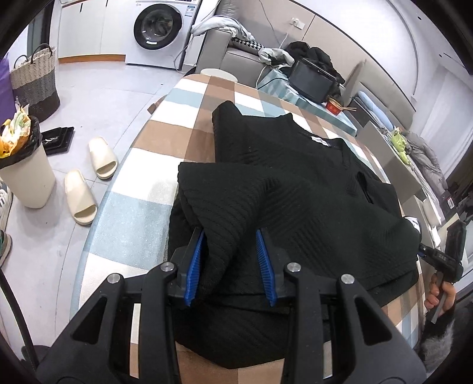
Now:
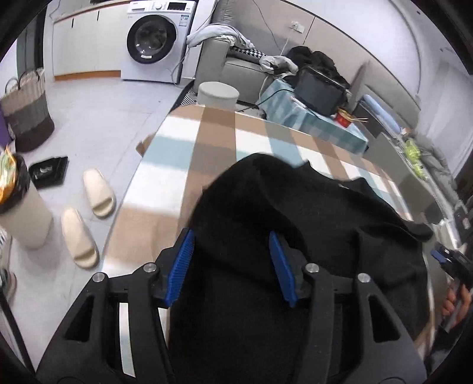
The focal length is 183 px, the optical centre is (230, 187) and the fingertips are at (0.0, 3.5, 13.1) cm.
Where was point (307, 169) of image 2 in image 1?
[289, 121]
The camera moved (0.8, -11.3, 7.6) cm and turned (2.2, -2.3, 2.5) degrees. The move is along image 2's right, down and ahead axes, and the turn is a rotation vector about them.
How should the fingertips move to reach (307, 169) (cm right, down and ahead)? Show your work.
In image 1: (289, 121)
Lens distortion: too large to triangulate
Depth by eye ~ 29.5 cm
Right of the camera ~ 13.3 cm
Down from the camera ~ -3.3 cm
Offset = (right, down, depth) - fingertips = (13.3, -3.3, 29.5) - (0.0, 3.5, 13.1) = (13.3, -6.8, 16.4) cm
If I closed now, would that point be between the fingertips? no
